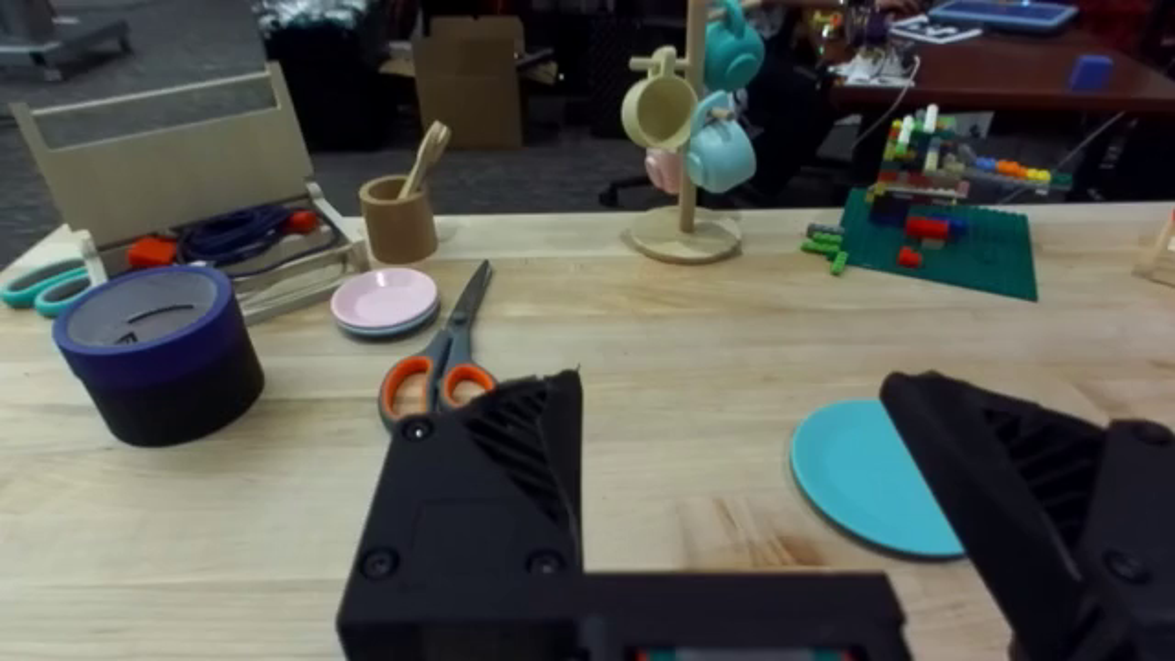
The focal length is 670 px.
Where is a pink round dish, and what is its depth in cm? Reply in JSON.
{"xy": [386, 296], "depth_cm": 53.0}
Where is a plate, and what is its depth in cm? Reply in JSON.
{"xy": [858, 476], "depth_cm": 38.2}
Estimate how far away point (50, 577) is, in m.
0.340
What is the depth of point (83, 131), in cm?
50.0
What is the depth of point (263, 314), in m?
0.517
